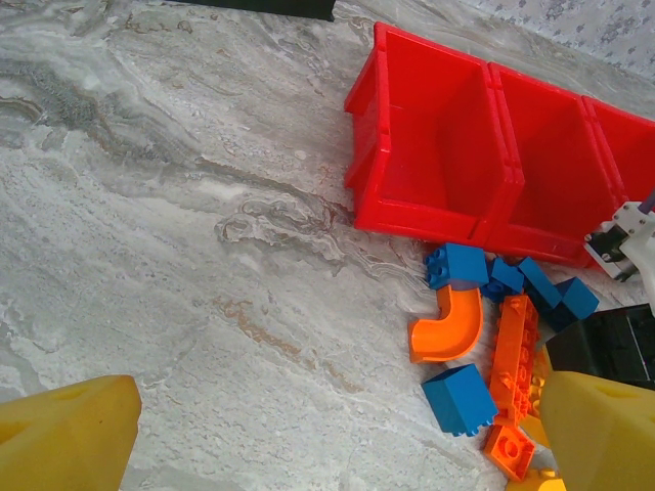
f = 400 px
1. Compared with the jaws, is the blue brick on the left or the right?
right
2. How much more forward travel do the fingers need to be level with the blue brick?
about 14.2 cm
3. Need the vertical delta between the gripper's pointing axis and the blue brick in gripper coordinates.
down: 14.9 cm
